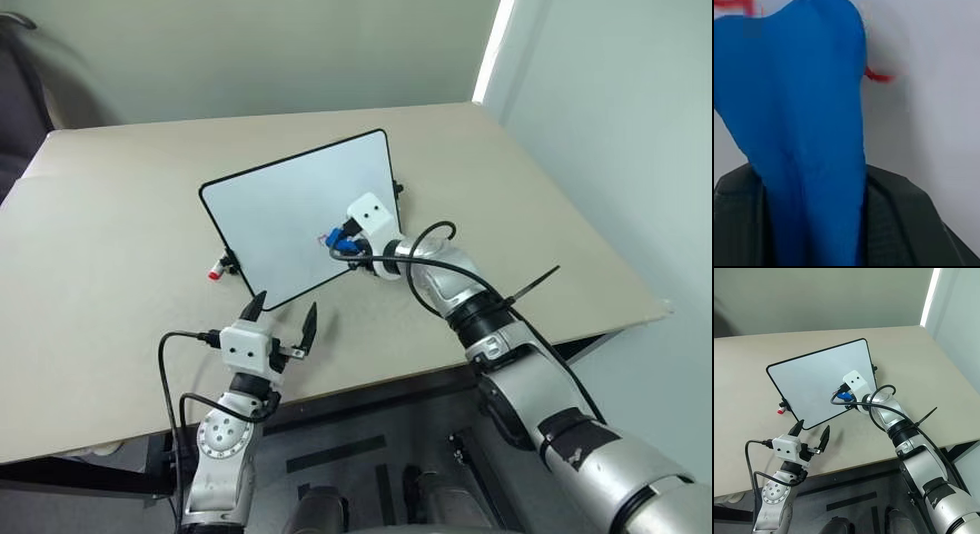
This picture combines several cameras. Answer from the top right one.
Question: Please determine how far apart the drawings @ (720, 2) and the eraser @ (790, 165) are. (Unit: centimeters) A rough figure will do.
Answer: 5 centimeters

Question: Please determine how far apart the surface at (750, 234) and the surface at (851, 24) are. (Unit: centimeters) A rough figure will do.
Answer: 4 centimeters

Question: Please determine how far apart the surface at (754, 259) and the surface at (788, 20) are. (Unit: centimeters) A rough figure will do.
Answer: 5 centimeters

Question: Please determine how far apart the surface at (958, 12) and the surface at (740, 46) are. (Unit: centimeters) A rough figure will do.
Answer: 5 centimeters

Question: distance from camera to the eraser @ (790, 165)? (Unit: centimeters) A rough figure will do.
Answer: 8 centimeters

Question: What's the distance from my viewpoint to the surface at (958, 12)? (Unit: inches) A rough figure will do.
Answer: 4 inches

